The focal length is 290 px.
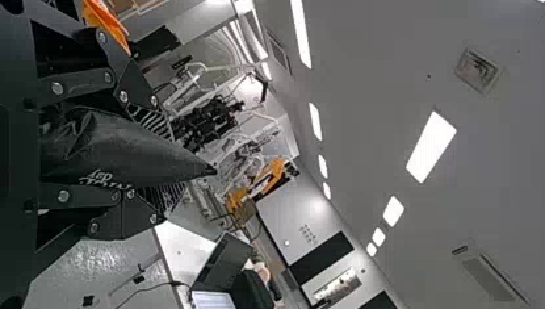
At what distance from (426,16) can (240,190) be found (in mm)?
5234

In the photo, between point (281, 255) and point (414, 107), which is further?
point (281, 255)

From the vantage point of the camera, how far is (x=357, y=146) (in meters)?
4.765

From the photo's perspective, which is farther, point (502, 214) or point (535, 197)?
point (502, 214)

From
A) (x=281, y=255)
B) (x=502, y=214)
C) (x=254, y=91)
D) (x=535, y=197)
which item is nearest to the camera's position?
(x=535, y=197)

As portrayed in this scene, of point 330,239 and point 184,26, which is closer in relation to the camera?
point 184,26

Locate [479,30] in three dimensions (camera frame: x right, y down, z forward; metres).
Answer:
(1.315, -0.783, 1.764)

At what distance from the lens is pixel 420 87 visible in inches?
101.05

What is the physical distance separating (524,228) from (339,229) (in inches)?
255.11

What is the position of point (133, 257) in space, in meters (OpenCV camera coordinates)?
(-1.052, 0.777, 2.168)

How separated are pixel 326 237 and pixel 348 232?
28.56 inches

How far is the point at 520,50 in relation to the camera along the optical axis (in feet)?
5.313

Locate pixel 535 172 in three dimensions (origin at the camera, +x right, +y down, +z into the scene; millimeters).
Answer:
(1872, 131, 1981)

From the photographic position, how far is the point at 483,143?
88.98 inches

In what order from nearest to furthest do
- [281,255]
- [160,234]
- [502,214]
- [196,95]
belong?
1. [160,234]
2. [502,214]
3. [196,95]
4. [281,255]

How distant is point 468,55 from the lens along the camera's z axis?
6.355 ft

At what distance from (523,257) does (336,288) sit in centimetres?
644.8

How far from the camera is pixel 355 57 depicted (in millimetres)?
3326

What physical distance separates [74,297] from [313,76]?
431.0 cm

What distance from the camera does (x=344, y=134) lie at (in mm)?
5025

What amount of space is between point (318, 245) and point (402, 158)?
18.438ft

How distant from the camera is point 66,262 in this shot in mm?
1581

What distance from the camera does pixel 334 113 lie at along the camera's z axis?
4.941 m
